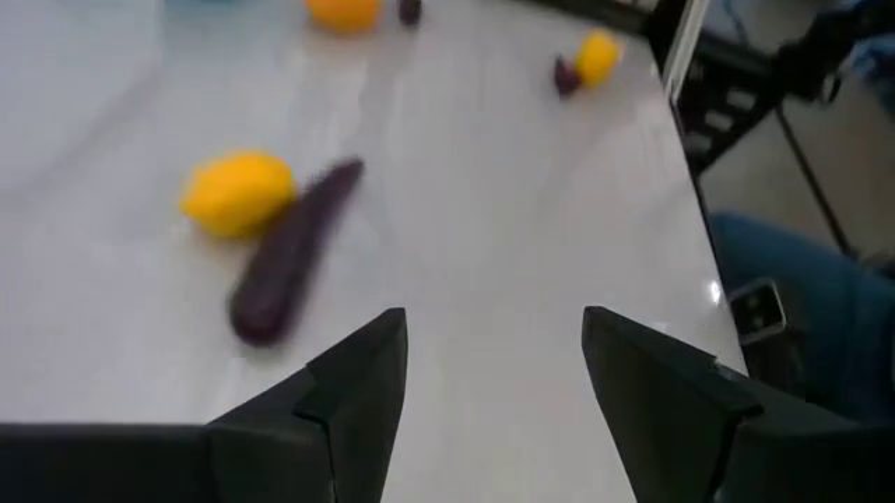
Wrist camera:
If a crop mistakenly cut the long eggplant out of the photo, which half was removed, right or left?
left
In a left-right flipped copy of this image, is the gripper to the right or left of the long eggplant?
left
Which side of the yellow fruit at (239, 193) do I put my fingers on to slide it farther from the gripper, left or right, in the camera view?
right
